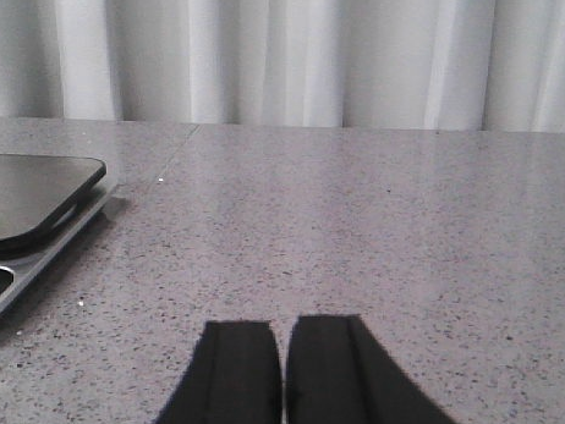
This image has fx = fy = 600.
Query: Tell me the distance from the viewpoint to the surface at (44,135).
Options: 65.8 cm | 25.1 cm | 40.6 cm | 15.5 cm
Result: 65.8 cm
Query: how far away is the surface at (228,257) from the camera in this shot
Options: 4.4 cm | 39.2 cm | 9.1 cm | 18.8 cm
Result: 39.2 cm
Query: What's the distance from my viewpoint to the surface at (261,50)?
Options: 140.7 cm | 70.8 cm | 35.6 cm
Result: 70.8 cm
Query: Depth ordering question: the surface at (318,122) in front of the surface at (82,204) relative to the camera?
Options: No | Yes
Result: No
